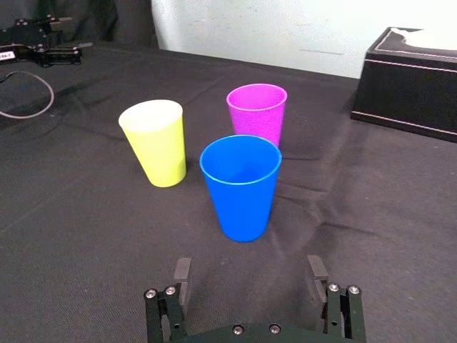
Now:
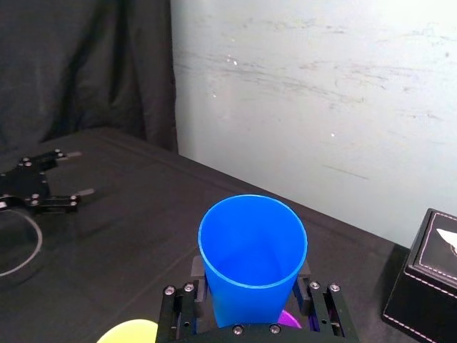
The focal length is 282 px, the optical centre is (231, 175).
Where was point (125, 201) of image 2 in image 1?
[120, 81]
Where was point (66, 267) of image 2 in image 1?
[80, 122]
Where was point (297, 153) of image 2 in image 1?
[276, 43]
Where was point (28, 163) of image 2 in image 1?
[24, 23]
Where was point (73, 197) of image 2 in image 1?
[75, 48]
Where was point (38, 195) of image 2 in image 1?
[42, 45]
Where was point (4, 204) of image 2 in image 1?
[13, 55]
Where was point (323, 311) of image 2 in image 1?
on the gripper
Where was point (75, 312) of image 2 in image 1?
[97, 143]
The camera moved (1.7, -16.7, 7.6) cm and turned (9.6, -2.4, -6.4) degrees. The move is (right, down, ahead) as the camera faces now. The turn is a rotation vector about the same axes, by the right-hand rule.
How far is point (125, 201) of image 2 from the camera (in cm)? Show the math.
Same point in image 1: (120, 81)
Lens distortion: small
Without the rotation = (120, 81) rotated by (-9.6, 2.4, 6.4) degrees = (146, 122)
Parallax in y = 122 − 201 = -79 px
Pixels from centre = 122 − 175 = -53 px
Depth = (focal length × move down − pixels from centre × move ahead) ÷ parallax = (282 × (-16.7) − (-53) × 7.6) ÷ (-79) = (-4709.4 − (-402.8)) ÷ (-79) = -4306.6 ÷ (-79) = 54.5 cm
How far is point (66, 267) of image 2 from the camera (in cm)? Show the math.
Same point in image 1: (80, 122)
Lens distortion: small
Without the rotation = (80, 122) rotated by (-9.6, 2.4, 6.4) degrees = (102, 155)
Parallax in y = 155 − 267 = -112 px
Pixels from centre = 155 − 175 = -20 px
Depth = (focal length × move down − pixels from centre × move ahead) ÷ parallax = (282 × (-16.7) − (-20) × 7.6) ÷ (-112) = (-4709.4 − (-152)) ÷ (-112) = -4557.4 ÷ (-112) = 40.7 cm
